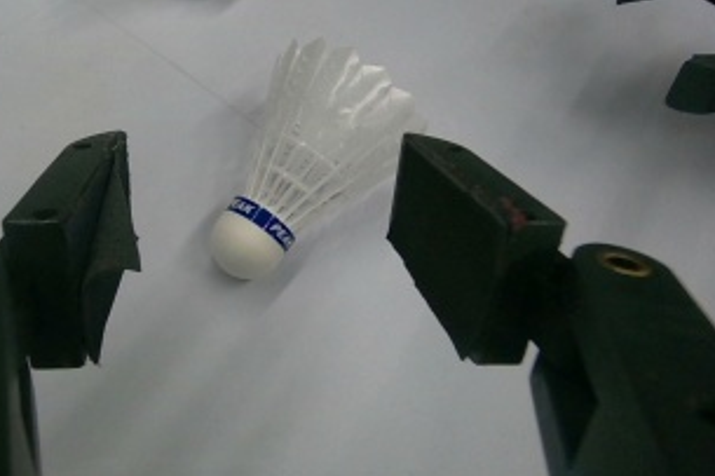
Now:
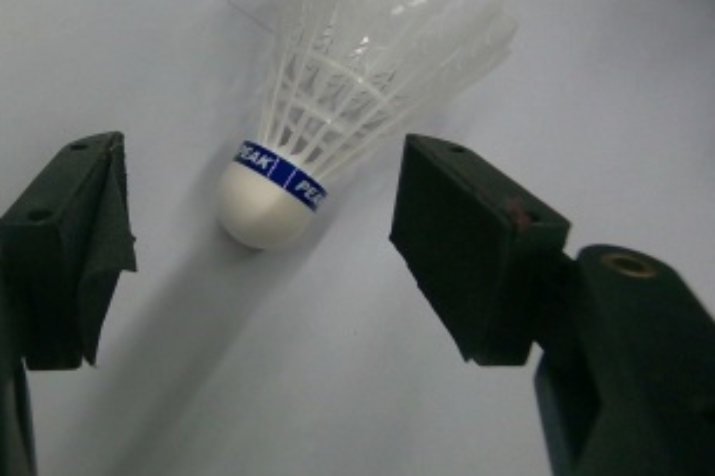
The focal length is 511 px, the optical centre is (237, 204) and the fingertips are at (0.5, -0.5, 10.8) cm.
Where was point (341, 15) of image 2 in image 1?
[305, 110]
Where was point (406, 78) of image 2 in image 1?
[351, 155]
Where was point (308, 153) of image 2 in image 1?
[281, 204]
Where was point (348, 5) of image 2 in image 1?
[310, 104]
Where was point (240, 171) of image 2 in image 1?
[231, 217]
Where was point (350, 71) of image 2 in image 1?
[312, 149]
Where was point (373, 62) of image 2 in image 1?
[328, 143]
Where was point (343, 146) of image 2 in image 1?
[306, 202]
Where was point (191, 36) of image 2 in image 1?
[199, 127]
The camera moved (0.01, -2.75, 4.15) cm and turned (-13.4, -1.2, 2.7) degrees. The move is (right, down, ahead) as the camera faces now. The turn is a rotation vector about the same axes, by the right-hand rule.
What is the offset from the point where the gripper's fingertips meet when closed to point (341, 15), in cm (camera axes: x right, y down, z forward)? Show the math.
Match in image 1: (305, 110)
Lens distortion: small
With the camera's turn undone = (305, 110) rotated by (13.4, 1.2, -2.7) degrees = (314, -26)
Disparity in y = -26 - 15 = -41 px
Pixels from centre = -26 - 204 = -230 px
Depth = (focal length × move down - pixels from centre × move ahead) / disparity = (511 × (-2.75) - (-230) × 4.15) / (-41) = (-1405.25 - (-954.5)) / (-41) = -450.75 / (-41) = 11.0 cm
Right of the camera = (x - centre x) × depth / focal length = (341 - 237) × 11.0 / 511 = 2.2 cm
Down from the camera = (y - centre y) × depth / focal length = (15 - 204) × 11.0 / 511 = -4.1 cm
Offset = (right, down, depth) - fingertips = (2.2, -4.1, 11.0) - (0.5, -0.5, 10.8) = (1.7, -3.6, 0.2) cm
Between the fingers? no
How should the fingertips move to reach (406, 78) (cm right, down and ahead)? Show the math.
Match in image 1: (351, 155)
Lens distortion: small
With the camera's turn undone = (351, 155) rotated by (13.4, 1.2, -2.7) degrees = (363, 23)
Disparity in y = 23 - 78 = -55 px
Pixels from centre = 23 - 204 = -181 px
Depth = (focal length × move down - pixels from centre × move ahead) / disparity = (511 × (-2.75) - (-181) × 4.15) / (-55) = (-1405.25 - (-751.15)) / (-55) = -654.1 / (-55) = 11.9 cm
Right of the camera = (x - centre x) × depth / focal length = (406 - 237) × 11.9 / 511 = 3.9 cm
Down from the camera = (y - centre y) × depth / focal length = (78 - 204) × 11.9 / 511 = -2.9 cm
Offset = (right, down, depth) - fingertips = (3.9, -2.9, 11.9) - (0.5, -0.5, 10.8) = (3.4, -2.4, 1.1) cm
Between the fingers? no
